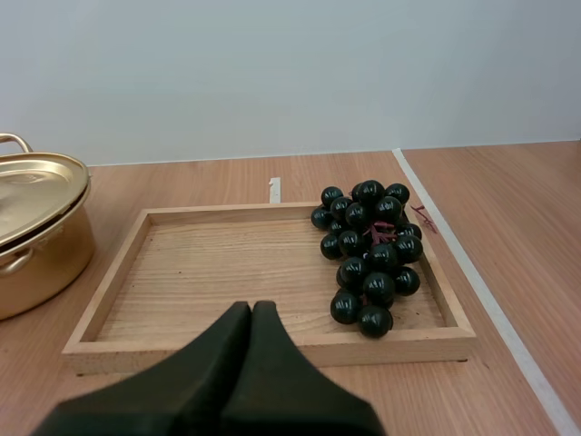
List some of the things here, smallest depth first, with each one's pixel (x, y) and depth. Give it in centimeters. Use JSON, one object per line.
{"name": "gold metal pot", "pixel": [46, 238], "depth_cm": 25.4}
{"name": "dark grape bunch", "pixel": [372, 237], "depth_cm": 27.8}
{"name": "gold pot lid", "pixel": [36, 188], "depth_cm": 29.3}
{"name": "wooden tray", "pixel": [176, 271], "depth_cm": 29.5}

